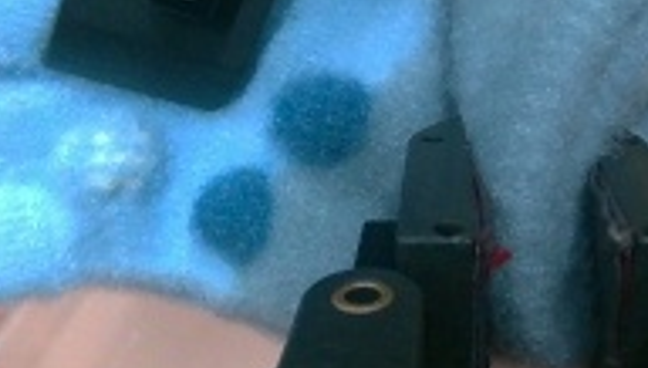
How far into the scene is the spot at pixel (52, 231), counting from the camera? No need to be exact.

11 centimeters

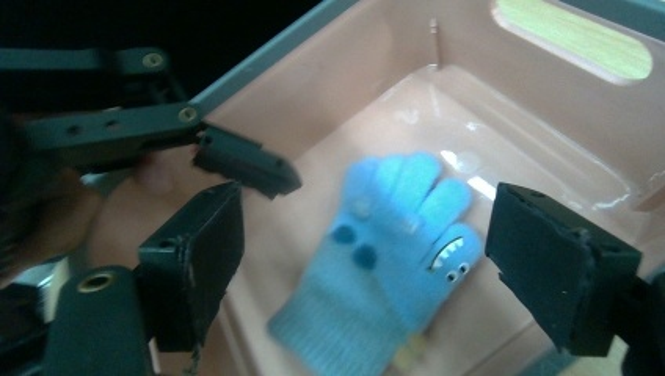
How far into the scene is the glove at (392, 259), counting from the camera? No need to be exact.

18 centimeters

